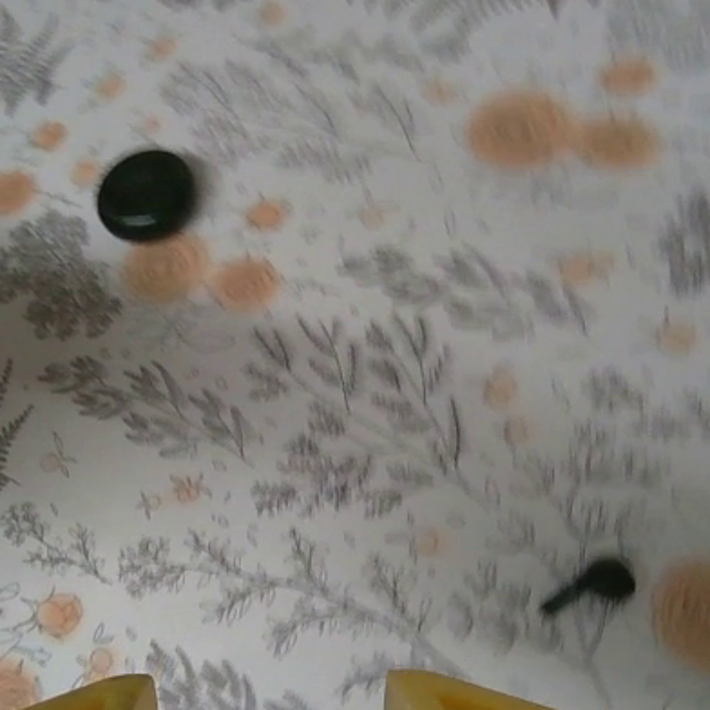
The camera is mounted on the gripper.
Which vertical rule-of-thirds line is the flat black disc farther from: right or left? Right
Suppose someone pokes the flat black disc so it slides right in the picture; does it go away from the centre or toward the centre of the frame? Toward the centre
